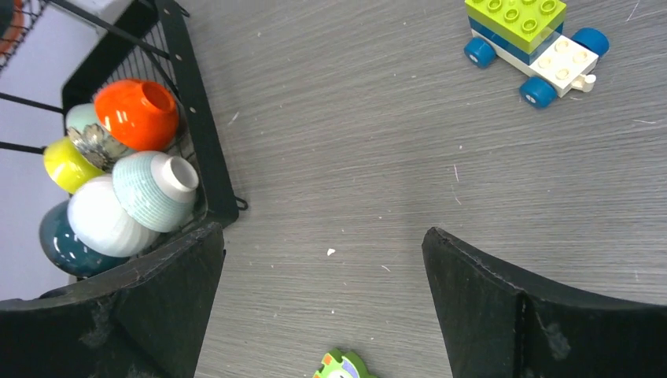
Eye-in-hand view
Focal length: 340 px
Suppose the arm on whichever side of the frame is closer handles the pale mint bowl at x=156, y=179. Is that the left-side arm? yes
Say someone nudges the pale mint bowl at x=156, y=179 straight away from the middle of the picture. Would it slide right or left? left
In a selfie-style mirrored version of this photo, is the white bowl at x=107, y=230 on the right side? yes
